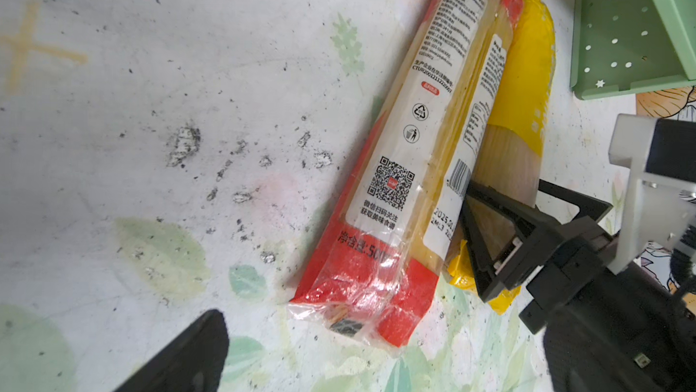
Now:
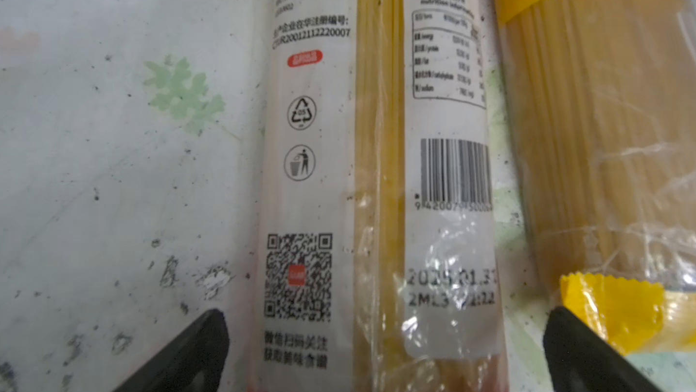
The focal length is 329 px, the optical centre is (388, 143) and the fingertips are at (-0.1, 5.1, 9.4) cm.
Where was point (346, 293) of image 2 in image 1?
[411, 202]
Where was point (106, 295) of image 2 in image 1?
[268, 129]
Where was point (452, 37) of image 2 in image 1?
[481, 124]
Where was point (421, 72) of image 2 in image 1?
[469, 131]
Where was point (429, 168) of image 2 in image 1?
[456, 172]
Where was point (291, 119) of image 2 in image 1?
[414, 111]
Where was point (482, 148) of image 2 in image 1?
[470, 173]
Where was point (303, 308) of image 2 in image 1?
[390, 198]
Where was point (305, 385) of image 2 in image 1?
[380, 232]
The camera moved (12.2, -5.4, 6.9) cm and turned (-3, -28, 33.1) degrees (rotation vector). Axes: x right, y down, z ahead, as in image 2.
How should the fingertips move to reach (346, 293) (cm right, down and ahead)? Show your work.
Match in image 1: (411, 202)
Lens distortion: small
Corrected for the turn = (411, 202) rotated by (3, 28, -33.1) degrees = (614, 117)
Shift in x = 614 − 346 = 268 px
Pixels from centre = 614 − 388 = 226 px
Depth = (focal length × move right − pixels from centre × move ahead) / shift = (329 × 12.2 − 226 × 6.9) / 268 = (4013.8 − 1559.4) / 268 = 2454.4 / 268 = 9.2 cm
Right of the camera ≈ -1.2 cm
Down from the camera ≈ 3.9 cm
From the fingertips = (right, down, depth) − fingertips = (-1.2, 3.9, 9.2) − (-0.1, 5.1, 9.4) = (-1.1, -1.2, -0.2) cm
Would closing now pinch that exact spot? maybe
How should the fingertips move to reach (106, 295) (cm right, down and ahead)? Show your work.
Match in image 1: (268, 129)
Lens distortion: small
Corrected for the turn = (268, 129) rotated by (3, 28, -33.1) degrees = (432, 133)
Shift in x = 432 − 106 = 326 px
Pixels from centre = 432 − 388 = 44 px
Depth = (focal length × move right − pixels from centre × move ahead) / shift = (329 × 12.2 − 44 × 6.9) / 326 = (4013.8 − 303.6) / 326 = 3710.2 / 326 = 11.4 cm
Right of the camera ≈ -9.8 cm
Down from the camera ≈ 4.9 cm
From the fingertips = (right, down, depth) − fingertips = (-9.8, 4.9, 11.4) − (-0.1, 5.1, 9.4) = (-9.7, -0.2, 2.0) cm
Would closing now pinch that exact spot? no
